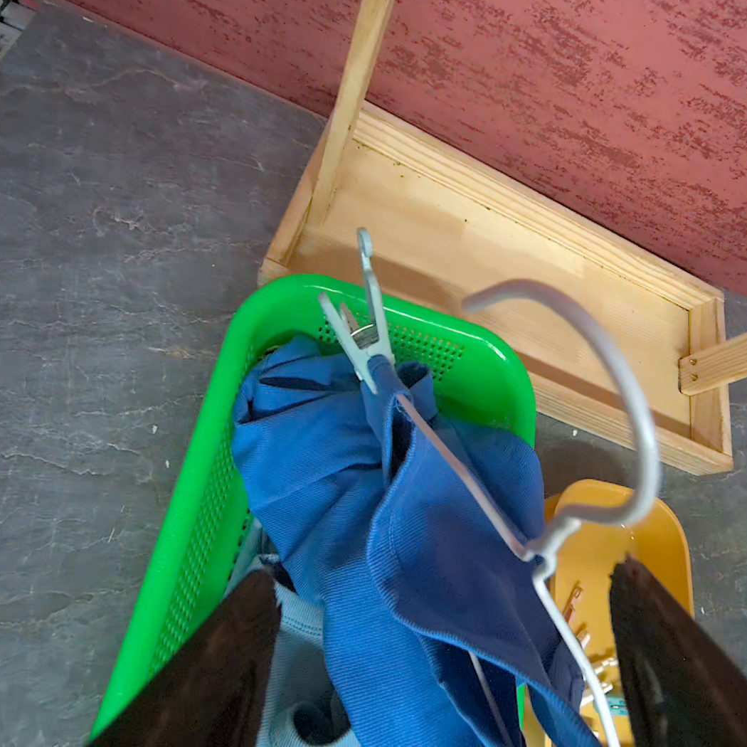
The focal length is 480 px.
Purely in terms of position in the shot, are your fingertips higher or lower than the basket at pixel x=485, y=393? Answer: lower
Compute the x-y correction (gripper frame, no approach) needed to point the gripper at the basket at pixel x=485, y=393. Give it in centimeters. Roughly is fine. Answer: 4 right, then 19 down
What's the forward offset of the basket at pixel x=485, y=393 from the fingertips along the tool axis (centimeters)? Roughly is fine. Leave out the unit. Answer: 33
